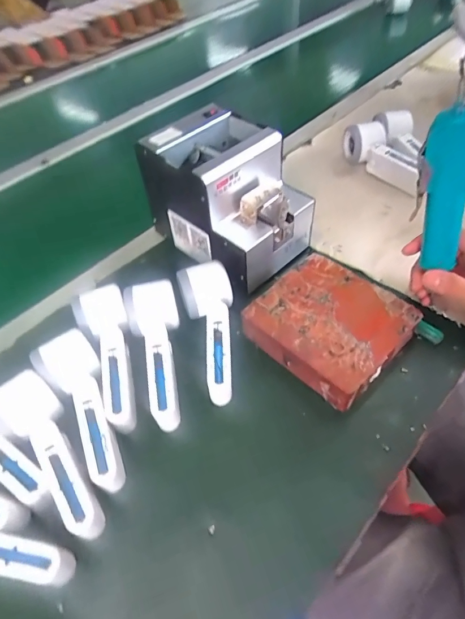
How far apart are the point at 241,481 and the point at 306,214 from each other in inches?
12.12

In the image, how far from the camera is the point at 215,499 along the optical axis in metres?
0.375

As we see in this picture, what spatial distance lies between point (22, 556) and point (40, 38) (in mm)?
1227

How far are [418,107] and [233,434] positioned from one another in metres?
0.730

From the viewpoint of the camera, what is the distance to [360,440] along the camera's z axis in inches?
15.24

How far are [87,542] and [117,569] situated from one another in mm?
32

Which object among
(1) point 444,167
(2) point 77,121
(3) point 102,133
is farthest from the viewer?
(2) point 77,121

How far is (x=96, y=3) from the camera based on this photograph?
3.690 feet

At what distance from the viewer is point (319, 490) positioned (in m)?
0.378

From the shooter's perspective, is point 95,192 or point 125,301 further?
point 95,192

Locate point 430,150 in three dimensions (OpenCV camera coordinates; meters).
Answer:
(0.170, -0.137, 0.349)

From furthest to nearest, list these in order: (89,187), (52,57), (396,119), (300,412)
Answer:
(52,57)
(89,187)
(396,119)
(300,412)

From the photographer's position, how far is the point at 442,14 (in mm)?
1192

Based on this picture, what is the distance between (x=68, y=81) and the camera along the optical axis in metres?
1.041

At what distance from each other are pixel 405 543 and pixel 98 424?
375 mm

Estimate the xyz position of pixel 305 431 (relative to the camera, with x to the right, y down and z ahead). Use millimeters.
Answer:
(72, 121, 402)

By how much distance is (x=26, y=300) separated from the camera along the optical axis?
1035 millimetres

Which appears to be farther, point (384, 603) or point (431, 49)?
point (431, 49)

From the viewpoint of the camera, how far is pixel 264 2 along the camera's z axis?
4.783ft

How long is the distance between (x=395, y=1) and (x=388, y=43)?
96 millimetres

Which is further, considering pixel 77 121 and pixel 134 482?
pixel 77 121

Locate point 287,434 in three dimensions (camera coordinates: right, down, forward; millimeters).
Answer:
(54, 124, 403)

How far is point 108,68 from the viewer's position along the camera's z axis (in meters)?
1.081
